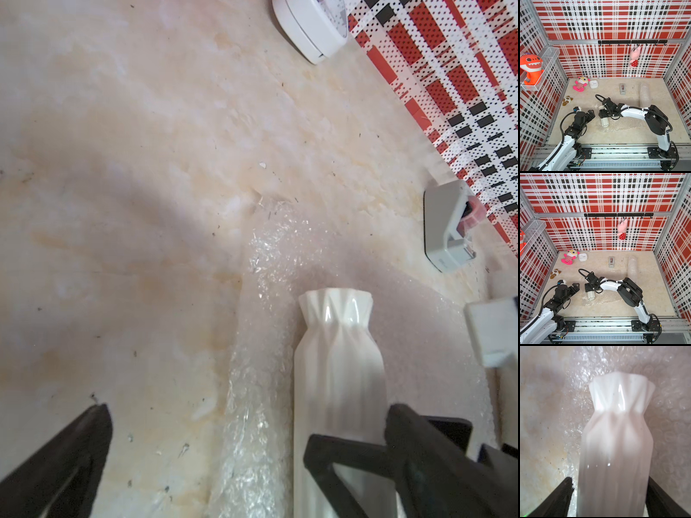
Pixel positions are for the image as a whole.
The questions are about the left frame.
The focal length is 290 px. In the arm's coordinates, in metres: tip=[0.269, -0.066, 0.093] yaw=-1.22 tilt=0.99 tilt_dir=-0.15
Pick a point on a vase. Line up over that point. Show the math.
Vase: at (338, 359)
Going straight down, the gripper lands at: (157, 401)
Gap right in the picture: about 0.098 m
Gap up in the picture: about 0.021 m
Picture right, in the arm's axes = (cos(yaw), sin(yaw)) = (cos(-1.22), sin(-1.22)) = (0.344, -0.939)
Picture up, in the arm's axes = (-sin(yaw), cos(yaw)) = (0.939, 0.344)
Move = gap right * picture right + gap up * picture up = 0.098 * (0.344, -0.939) + 0.021 * (0.939, 0.344) = (0.053, -0.085) m
Target = tip + move = (0.269, -0.066) + (0.053, -0.085) = (0.322, -0.151) m
Length of the move = sqrt(0.053^2 + (-0.085)^2) = 0.100 m
Lined up already (within 0.02 m)? 0.100 >= 0.02, so no
